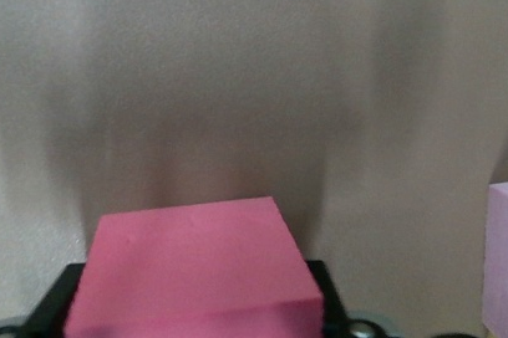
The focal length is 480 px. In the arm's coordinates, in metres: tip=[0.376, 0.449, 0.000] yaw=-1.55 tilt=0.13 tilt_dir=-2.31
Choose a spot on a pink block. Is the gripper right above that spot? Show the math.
Pink block: pixel (198, 298)
Where the gripper would land: (196, 276)
Gap right in the image ≈ -0.001 m
Gap up in the image ≈ 0.023 m (measured parallel to the ground, though from here the point appears below the landing spot)
Image right, in the arm's axes = (cos(yaw), sin(yaw)) = (cos(-1.55), sin(-1.55)) = (0.021, -1.000)
Image up, in the arm's axes = (-sin(yaw), cos(yaw)) = (1.000, 0.021)
Move = gap right × image right + gap up × image up = -0.001 × (0.021, -1.000) + 0.023 × (1.000, 0.021) = (0.023, 0.001) m
Target = tip + move = (0.376, 0.449) + (0.023, 0.001) = (0.399, 0.450) m
Distance to move = √(0.023² + 0.001²) = 0.023 m
Lined up (within 0.02 m)? 0.023 ≥ 0.02, so no
